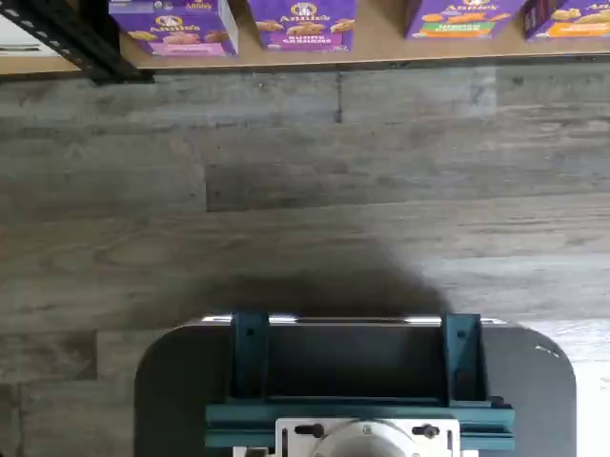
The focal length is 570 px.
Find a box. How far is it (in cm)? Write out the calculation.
Pixel: (320, 26)
Edge pixels: (256, 25), (355, 25)
Span in pixels = 355 − 256 = 99 px
Real span ≈ 13.7 cm
Distance = focal length × real span / span in pixels = 570 × 13.7 / 99 = 78.9 cm
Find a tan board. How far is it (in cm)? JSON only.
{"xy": [379, 23], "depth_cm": 92.3}
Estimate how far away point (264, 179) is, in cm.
99.2
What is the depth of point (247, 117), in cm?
99.4
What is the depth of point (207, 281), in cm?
99.4
